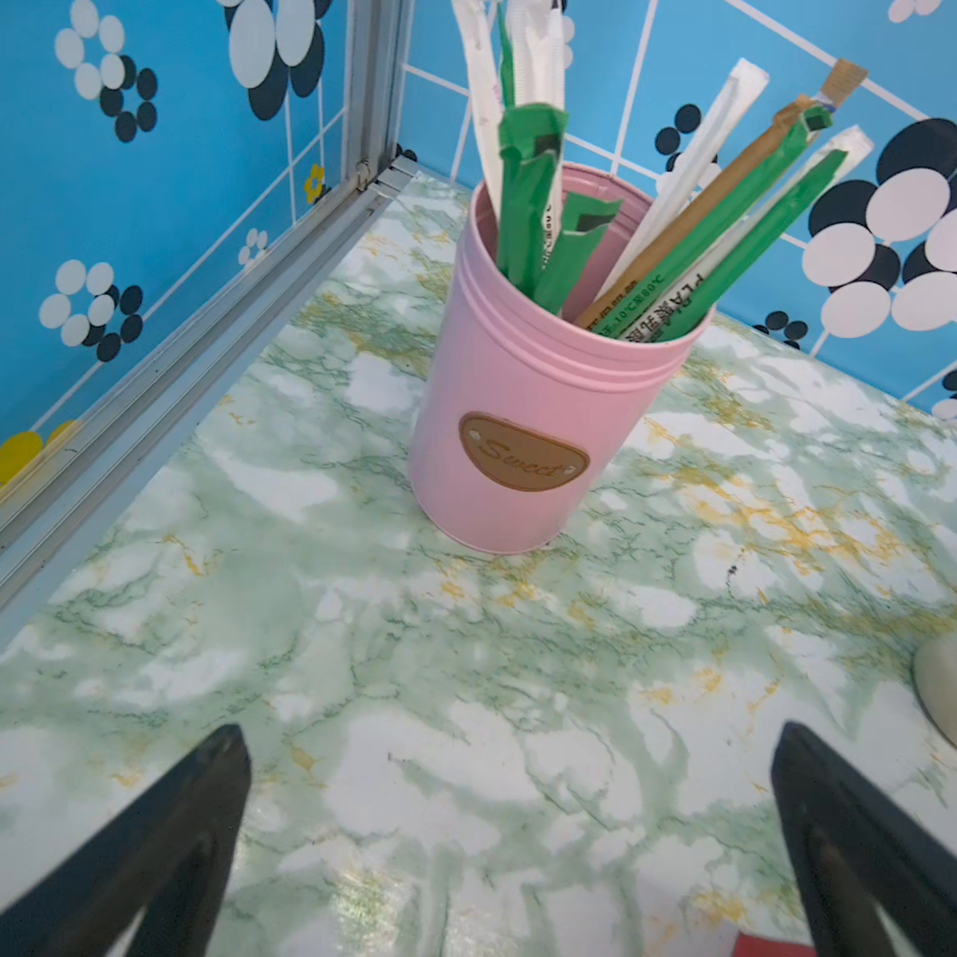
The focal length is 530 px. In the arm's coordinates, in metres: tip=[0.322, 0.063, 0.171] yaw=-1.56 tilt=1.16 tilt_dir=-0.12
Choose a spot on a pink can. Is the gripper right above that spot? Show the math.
Pink can: pixel (521, 415)
Spot straight below the gripper: (386, 838)
Offset right in the image ≈ 0.023 m
Offset up in the image ≈ 0.120 m
Image right, in the arm's axes = (cos(yaw), sin(yaw)) = (cos(-1.56), sin(-1.56)) = (0.011, -1.000)
Image up, in the arm's axes = (-sin(yaw), cos(yaw)) = (1.000, 0.011)
Move = offset right × image right + offset up × image up = 0.023 × (0.011, -1.000) + 0.120 × (1.000, 0.011) = (0.120, -0.022) m
New position = tip + move = (0.322, 0.063) + (0.120, -0.022) = (0.442, 0.041) m
Length of the move = √(0.120² + (-0.022)²) = 0.122 m
Lined up (within 0.02 m)? 0.122 ≥ 0.02, so no
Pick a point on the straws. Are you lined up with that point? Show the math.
Straws: pixel (728, 248)
Spot straight below the gripper: (386, 838)
Offset right in the image ≈ 0.087 m
Offset up in the image ≈ 0.162 m
Image right, in the arm's axes = (cos(yaw), sin(yaw)) = (cos(-1.56), sin(-1.56)) = (0.011, -1.000)
Image up, in the arm's axes = (-sin(yaw), cos(yaw)) = (1.000, 0.011)
Move = offset right × image right + offset up × image up = 0.087 × (0.011, -1.000) + 0.162 × (1.000, 0.011) = (0.163, -0.085) m
New position = tip + move = (0.322, 0.063) + (0.163, -0.085) = (0.485, -0.022) m
Length of the move = √(0.163² + (-0.085)²) = 0.184 m
Lined up (within 0.02 m)? 0.184 ≥ 0.02, so no
